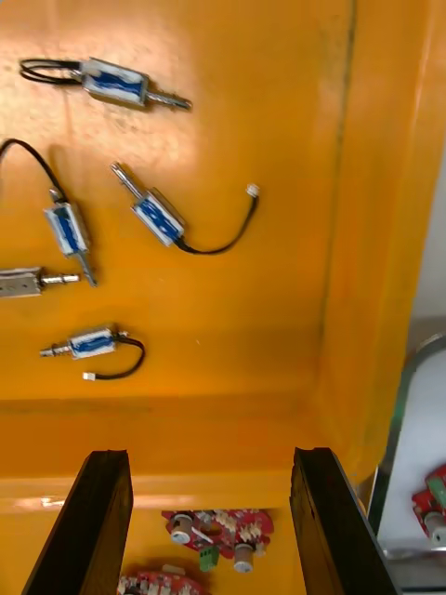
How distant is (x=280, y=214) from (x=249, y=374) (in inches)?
4.52

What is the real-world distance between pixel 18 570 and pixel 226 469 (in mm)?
274

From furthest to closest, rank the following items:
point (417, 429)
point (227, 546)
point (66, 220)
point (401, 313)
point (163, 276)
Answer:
point (227, 546) → point (417, 429) → point (163, 276) → point (66, 220) → point (401, 313)

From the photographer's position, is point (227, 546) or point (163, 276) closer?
point (163, 276)

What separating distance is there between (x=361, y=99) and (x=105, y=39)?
0.441 feet

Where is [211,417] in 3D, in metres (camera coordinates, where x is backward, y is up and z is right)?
(-0.251, -0.089, -0.002)

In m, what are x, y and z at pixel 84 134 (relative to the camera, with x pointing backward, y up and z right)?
(-0.202, 0.086, -0.072)

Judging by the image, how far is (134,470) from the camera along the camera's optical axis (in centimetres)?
21.2

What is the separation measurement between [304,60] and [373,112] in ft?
0.16

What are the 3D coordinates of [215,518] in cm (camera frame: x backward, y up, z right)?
(-29.7, -18.9, 0.1)

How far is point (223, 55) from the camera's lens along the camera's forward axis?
18.9 centimetres

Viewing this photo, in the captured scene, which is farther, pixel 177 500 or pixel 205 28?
pixel 177 500

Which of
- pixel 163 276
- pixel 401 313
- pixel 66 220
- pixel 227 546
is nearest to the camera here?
pixel 401 313

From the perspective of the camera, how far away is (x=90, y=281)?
0.747ft

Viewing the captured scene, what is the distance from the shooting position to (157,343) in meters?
0.25

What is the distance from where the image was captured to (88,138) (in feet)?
0.67

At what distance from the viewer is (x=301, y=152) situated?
206mm

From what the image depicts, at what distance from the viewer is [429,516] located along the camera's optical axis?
0.980 feet

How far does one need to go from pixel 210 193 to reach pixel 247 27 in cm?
8.6

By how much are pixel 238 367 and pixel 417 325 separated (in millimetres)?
127

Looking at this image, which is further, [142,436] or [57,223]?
[142,436]

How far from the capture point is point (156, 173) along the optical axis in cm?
21.0

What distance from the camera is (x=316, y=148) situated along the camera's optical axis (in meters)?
0.21
